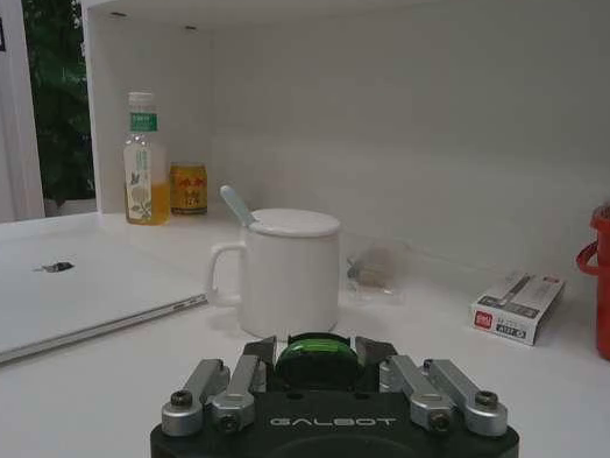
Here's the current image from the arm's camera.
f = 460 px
From this vantage point, how far off is the spot at (18,424)? (in inches) A rough figure will do. Spell it out.

ten inches

Give the depth of the mug located at (290,269) relative to the camera. (in inches) A rough figure will do. Spell it out.

fourteen inches

Which sits closer to the camera, the spot at (487,180) or the spot at (302,218), in this frame?

the spot at (302,218)

Is it the spot at (93,319) or the spot at (197,54) that's closer to the camera?

the spot at (93,319)

What distance is the spot at (50,93) from the camera at? (in inches) A rough figure will do. Spell it out.

eighty-eight inches

How far back from the lens is the spot at (283,310)? (in inches) A rough figure will do. Spell it out.

fifteen inches

What's the as-the-crow-flies distance from the mug located at (290,269) to the spot at (197,54)? (in inches) A rough figure will do. Spell it out.

twenty-six inches

